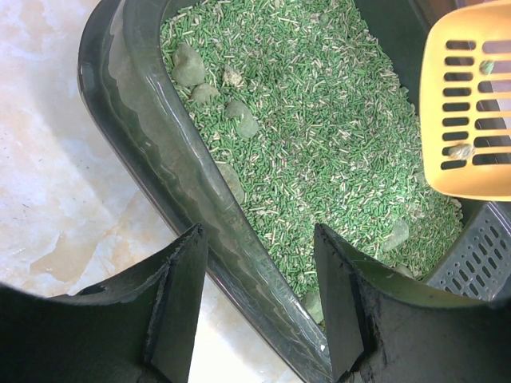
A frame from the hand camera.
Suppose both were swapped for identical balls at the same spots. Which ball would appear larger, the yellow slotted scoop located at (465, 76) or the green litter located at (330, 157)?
the yellow slotted scoop
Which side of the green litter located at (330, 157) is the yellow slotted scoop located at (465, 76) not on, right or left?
left
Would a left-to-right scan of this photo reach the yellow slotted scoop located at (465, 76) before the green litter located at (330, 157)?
no
